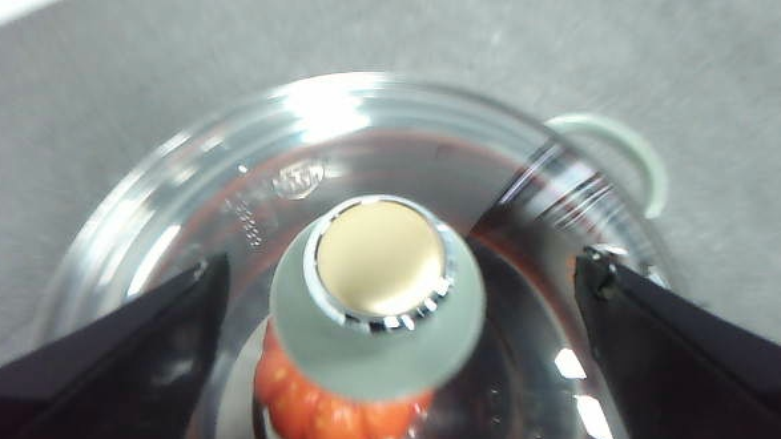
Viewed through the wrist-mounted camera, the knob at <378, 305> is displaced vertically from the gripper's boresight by 3.8cm down.
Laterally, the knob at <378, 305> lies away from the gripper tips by 0.8cm to the left.
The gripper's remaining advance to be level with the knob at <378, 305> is 4.2cm.
